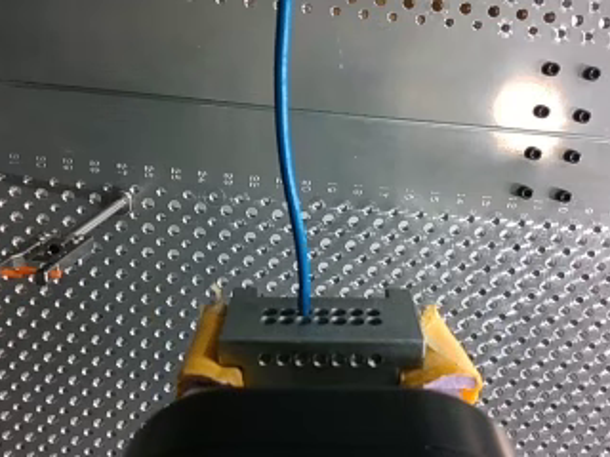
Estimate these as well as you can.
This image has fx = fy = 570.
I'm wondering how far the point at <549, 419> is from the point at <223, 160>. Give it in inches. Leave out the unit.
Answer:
14.1
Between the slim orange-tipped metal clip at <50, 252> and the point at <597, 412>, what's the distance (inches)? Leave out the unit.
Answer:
18.0
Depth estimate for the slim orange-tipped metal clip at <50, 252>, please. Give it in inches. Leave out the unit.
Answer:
12.7
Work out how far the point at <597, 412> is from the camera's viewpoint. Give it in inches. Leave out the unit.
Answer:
19.5
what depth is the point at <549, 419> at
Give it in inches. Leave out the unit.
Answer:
19.6
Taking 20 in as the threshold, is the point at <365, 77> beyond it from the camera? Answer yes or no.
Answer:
no
